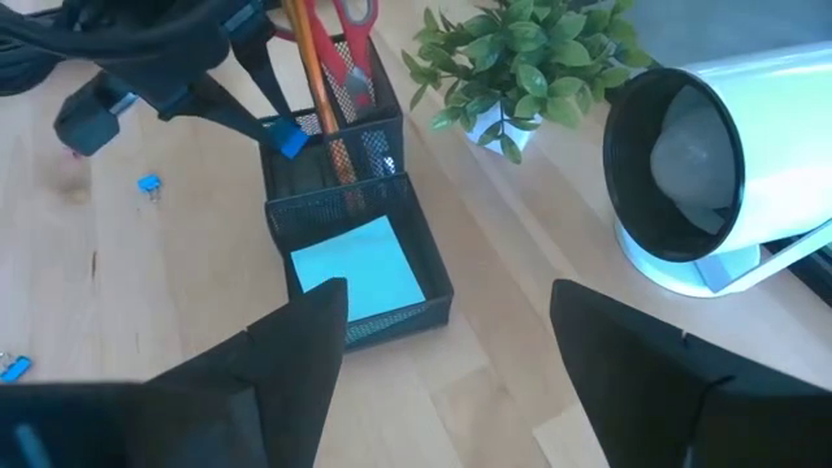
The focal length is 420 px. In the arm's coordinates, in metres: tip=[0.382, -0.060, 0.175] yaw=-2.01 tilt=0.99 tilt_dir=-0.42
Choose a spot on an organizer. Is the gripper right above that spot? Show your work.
Organizer: at (351, 247)
Going straight down, the gripper lands at: (441, 438)
Offset right in the picture: about -0.063 m
Offset up in the picture: about 0.126 m
Picture right, in the arm's axes = (cos(yaw), sin(yaw)) = (cos(-2.01), sin(-2.01)) = (-0.425, -0.905)
Picture up, in the arm's axes = (-sin(yaw), cos(yaw)) = (0.905, -0.425)
Move = offset right * picture right + offset up * picture up = -0.063 * (-0.425, -0.905) + 0.126 * (0.905, -0.425) = (0.141, 0.003) m
Target = tip + move = (0.382, -0.060) + (0.141, 0.003) = (0.523, -0.057) m
Distance to move = sqrt(0.141^2 + 0.003^2) = 0.141 m
Lined up (within 0.02 m)? 0.141 >= 0.02, so no
